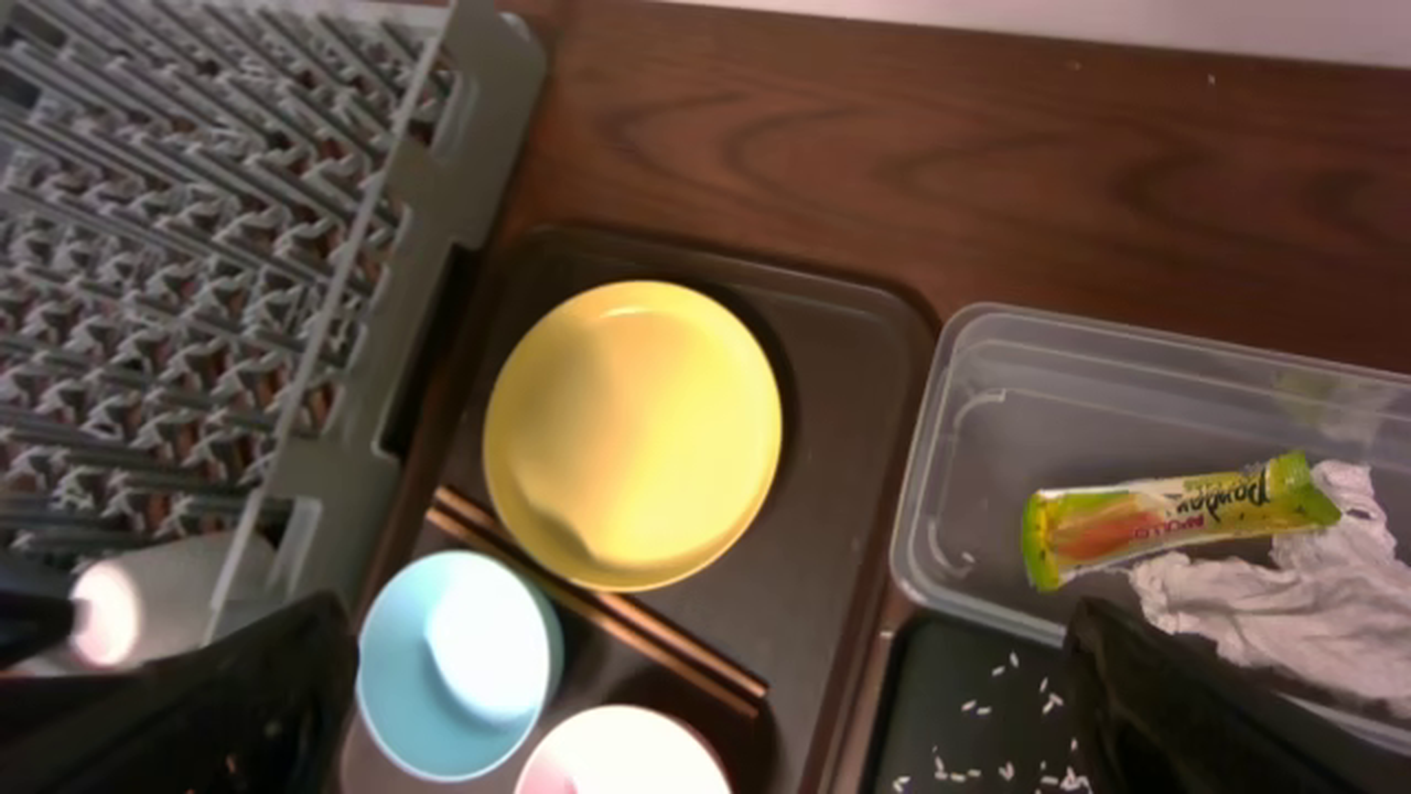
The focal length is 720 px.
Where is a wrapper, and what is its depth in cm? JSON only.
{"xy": [1167, 512], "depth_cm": 34.0}
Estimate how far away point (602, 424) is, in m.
0.45
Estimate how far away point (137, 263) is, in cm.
55.4
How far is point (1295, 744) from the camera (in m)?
0.06
